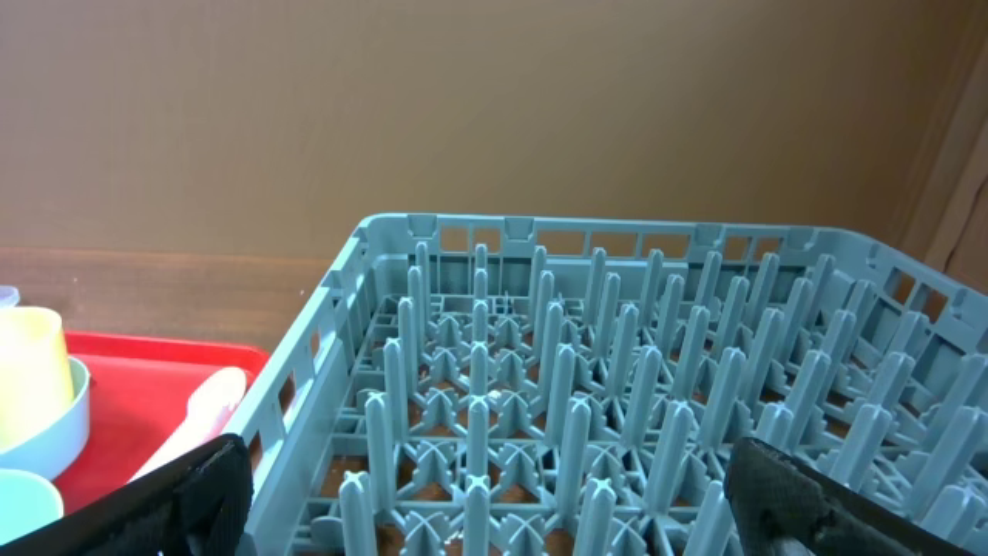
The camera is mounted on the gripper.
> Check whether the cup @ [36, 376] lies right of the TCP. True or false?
False
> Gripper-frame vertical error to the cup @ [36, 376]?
Down by 9.9 centimetres
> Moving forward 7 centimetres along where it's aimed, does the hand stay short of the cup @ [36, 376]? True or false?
True
